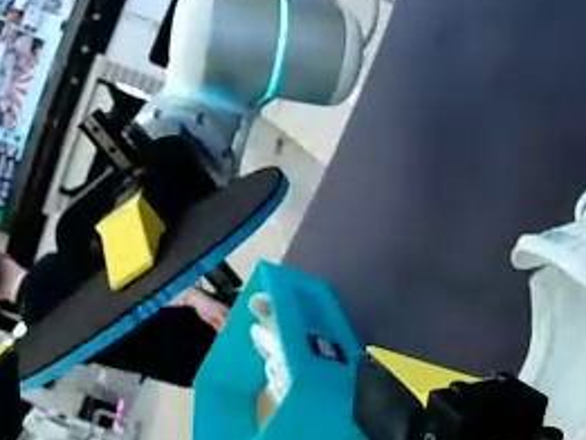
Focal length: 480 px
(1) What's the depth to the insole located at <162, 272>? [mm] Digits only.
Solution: 171
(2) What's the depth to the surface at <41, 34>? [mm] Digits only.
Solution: 5788
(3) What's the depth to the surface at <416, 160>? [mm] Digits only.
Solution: 727
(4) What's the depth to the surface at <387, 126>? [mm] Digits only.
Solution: 874
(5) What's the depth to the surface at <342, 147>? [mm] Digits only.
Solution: 1071
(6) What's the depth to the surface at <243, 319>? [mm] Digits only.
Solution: 871
